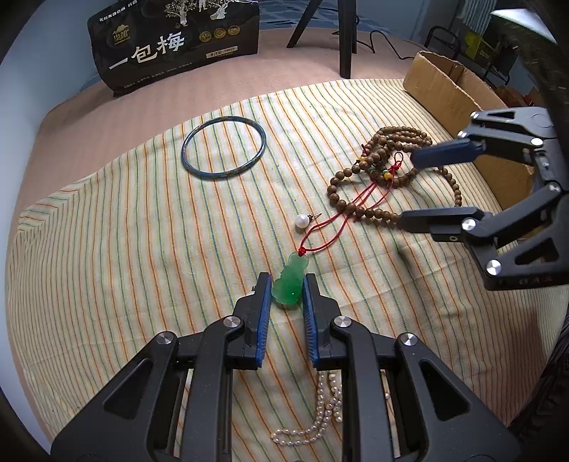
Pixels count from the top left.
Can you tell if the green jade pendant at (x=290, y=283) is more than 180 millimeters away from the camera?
Nope
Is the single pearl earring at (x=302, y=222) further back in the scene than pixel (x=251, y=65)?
Nope
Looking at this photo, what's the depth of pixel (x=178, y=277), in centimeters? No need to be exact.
12 centimeters
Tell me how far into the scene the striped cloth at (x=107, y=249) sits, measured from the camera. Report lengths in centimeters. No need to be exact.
12 centimeters
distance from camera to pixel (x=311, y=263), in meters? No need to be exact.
0.13 meters
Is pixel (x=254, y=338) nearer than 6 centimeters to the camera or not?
Nope
